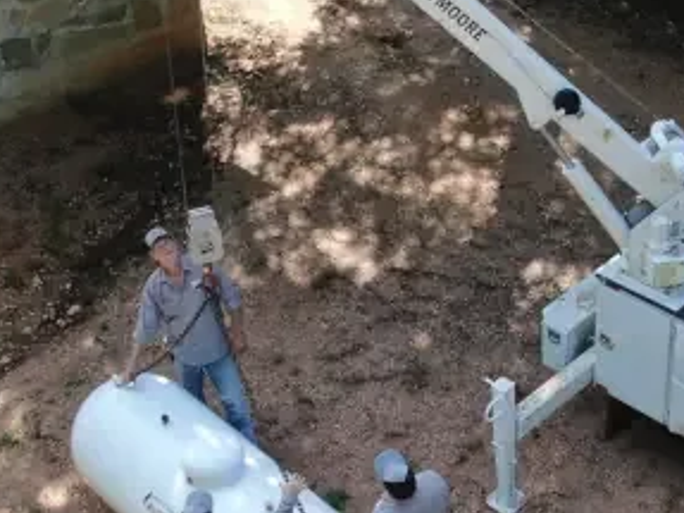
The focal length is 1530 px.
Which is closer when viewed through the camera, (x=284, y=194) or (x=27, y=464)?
(x=27, y=464)

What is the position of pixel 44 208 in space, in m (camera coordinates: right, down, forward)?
(-2.45, -0.39, 12.84)

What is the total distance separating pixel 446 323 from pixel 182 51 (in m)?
4.70

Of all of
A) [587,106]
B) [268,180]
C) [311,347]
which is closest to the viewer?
[587,106]

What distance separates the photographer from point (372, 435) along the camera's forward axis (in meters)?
10.3

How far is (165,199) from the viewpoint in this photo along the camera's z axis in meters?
12.9

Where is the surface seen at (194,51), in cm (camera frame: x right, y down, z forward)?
(-140, -195, 1468)

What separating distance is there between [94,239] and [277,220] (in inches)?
58.4

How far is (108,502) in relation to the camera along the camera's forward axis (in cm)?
935

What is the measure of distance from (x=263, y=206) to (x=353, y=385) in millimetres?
2538

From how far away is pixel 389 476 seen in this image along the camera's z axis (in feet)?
24.9

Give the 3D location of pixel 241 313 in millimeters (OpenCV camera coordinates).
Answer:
(-674, 389, 10463)

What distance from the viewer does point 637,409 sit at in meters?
9.49

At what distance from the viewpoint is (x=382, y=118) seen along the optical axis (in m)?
14.0

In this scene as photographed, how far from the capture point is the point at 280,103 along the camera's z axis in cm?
1425

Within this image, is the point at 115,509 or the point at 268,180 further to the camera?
the point at 268,180

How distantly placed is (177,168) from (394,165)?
1.87 meters

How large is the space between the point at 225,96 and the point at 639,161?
600cm

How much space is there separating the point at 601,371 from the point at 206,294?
252 cm

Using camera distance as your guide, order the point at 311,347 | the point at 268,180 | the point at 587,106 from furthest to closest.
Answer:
the point at 268,180 → the point at 311,347 → the point at 587,106

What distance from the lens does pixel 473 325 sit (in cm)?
1124

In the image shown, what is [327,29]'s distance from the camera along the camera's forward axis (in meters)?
15.6
